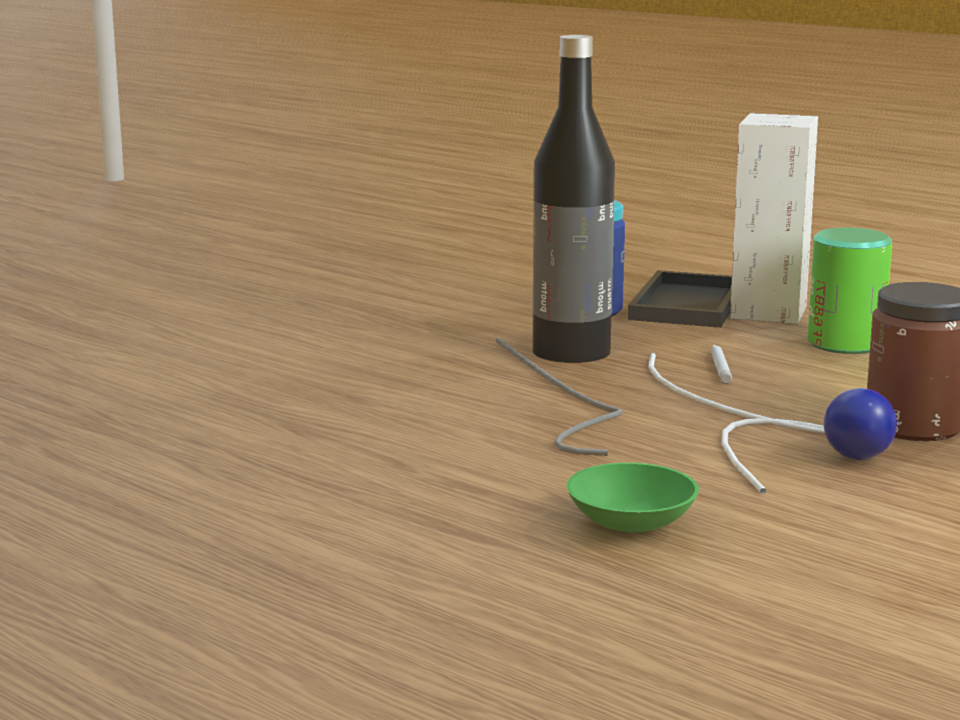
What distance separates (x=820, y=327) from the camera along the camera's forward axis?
1.552 meters

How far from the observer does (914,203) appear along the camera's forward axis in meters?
2.212

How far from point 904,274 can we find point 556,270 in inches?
21.12

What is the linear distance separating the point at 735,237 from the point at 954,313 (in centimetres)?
38.3

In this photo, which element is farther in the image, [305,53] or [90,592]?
[305,53]

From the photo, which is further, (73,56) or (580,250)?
(73,56)

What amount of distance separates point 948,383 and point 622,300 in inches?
17.75

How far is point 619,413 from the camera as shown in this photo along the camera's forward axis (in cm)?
137.6

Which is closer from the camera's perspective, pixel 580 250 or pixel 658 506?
pixel 658 506

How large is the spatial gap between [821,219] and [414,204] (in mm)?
550

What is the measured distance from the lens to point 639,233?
6.699 feet

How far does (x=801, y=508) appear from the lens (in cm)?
118.4

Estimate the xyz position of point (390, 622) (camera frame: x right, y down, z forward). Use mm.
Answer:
(-56, 165, 1010)

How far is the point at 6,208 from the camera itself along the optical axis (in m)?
2.195

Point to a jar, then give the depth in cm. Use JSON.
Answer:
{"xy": [918, 358], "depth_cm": 129.3}

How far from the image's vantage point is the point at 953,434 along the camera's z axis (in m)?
1.318

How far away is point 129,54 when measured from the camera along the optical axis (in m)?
3.883

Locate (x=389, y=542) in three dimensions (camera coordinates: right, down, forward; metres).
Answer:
(-0.064, 0.128, 1.127)
